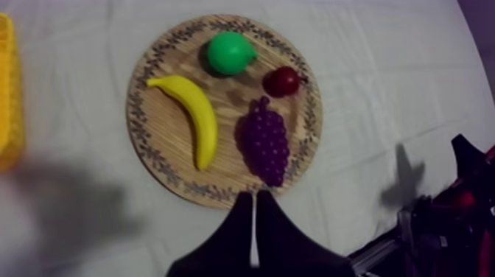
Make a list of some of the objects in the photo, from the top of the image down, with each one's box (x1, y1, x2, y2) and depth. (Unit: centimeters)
1. yellow plastic basket: [0, 13, 25, 172]; 25.1 cm
2. round wooden board: [127, 15, 322, 208]; 40.8 cm
3. green lime: [207, 32, 257, 75]; 40.4 cm
4. red cherry tomato: [263, 66, 300, 97]; 44.6 cm
5. yellow banana: [147, 75, 218, 170]; 39.8 cm
6. purple grape bunch: [240, 97, 289, 187]; 41.5 cm

